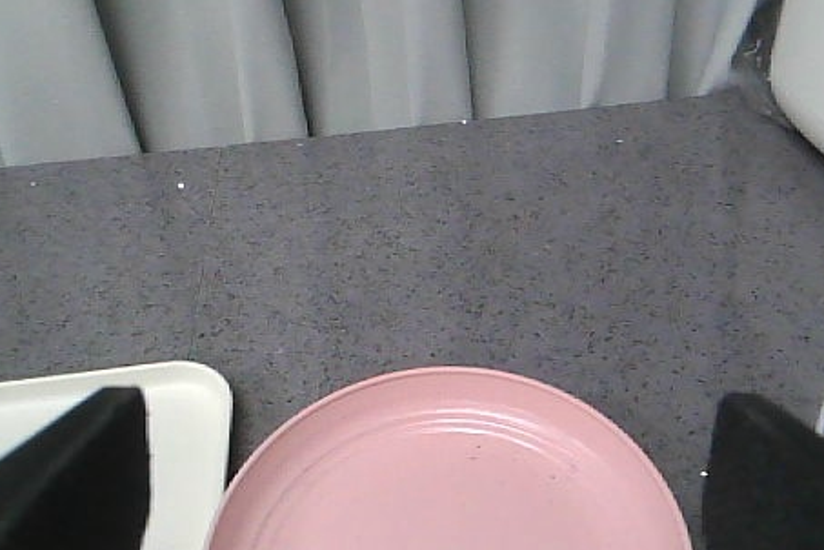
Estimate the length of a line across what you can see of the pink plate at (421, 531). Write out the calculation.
Actual size: about 19.6 cm
Edges: (211, 531), (686, 531)
Size in the image = 686 - 211 = 475 px
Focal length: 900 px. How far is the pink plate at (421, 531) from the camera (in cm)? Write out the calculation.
Depth = focal length * actual size / size in the image = 900 * 19.6 / 475 = 37.1 cm
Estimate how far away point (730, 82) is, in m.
0.71
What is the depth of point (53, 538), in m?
0.09
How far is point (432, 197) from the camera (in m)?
0.62
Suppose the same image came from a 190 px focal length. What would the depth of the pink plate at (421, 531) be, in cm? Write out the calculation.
Depth = focal length * actual size / size in the image = 190 * 19.6 / 475 = 7.8 cm
